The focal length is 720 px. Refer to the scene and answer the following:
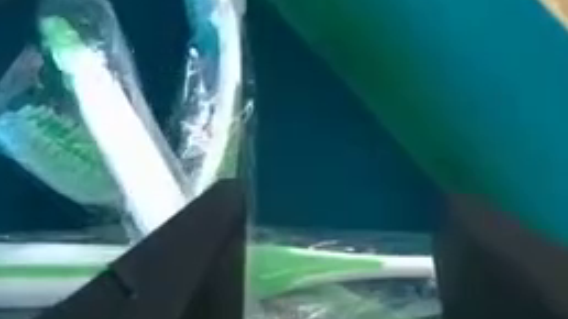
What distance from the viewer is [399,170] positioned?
218 mm

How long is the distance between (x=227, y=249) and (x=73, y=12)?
8.2cm

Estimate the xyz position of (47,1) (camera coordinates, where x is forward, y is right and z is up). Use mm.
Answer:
(148, -50, 34)

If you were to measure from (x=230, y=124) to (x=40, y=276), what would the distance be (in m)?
0.05

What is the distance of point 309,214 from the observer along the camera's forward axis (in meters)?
0.20

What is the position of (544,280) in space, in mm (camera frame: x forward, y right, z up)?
(74, 27, -12)

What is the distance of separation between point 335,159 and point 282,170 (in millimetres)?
18

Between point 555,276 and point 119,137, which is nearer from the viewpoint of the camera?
point 555,276

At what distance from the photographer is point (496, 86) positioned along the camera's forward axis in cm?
19.2

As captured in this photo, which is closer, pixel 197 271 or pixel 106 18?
pixel 197 271

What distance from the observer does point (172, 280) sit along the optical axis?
74mm

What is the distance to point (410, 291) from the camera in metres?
0.19

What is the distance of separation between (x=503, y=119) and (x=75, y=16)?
0.381 ft

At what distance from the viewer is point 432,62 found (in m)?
0.20

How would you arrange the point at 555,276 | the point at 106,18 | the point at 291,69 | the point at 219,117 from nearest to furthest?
1. the point at 555,276
2. the point at 106,18
3. the point at 219,117
4. the point at 291,69

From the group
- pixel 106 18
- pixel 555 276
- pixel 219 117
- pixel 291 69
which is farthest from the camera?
pixel 291 69

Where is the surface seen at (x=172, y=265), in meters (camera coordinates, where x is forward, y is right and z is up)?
(0.078, -0.012, -0.011)

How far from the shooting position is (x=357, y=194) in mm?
210

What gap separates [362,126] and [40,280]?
10.6 centimetres

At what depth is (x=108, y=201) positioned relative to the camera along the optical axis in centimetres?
15.9

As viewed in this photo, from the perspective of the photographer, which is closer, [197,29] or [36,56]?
[36,56]

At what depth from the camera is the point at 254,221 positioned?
0.19 metres
